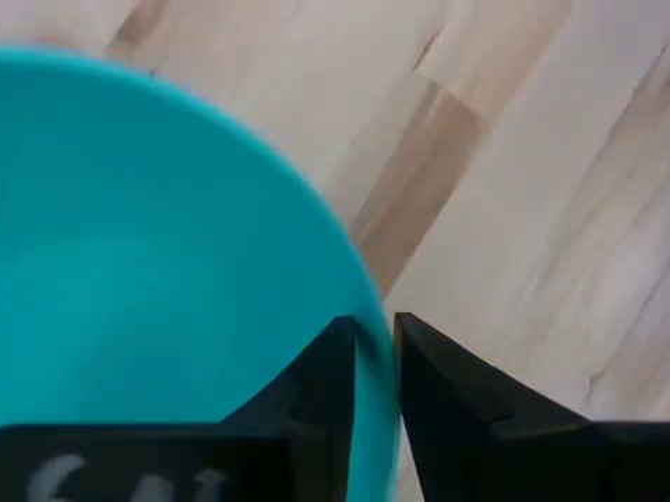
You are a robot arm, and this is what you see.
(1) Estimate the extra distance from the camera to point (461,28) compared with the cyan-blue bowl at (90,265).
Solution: approximately 3.3 cm
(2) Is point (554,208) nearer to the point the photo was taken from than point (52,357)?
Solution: no
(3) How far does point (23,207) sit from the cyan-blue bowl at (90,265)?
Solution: approximately 2.5 cm
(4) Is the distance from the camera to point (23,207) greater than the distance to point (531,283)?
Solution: no
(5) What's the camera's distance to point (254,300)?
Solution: approximately 13.9 cm
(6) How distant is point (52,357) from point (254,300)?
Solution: approximately 6.8 cm
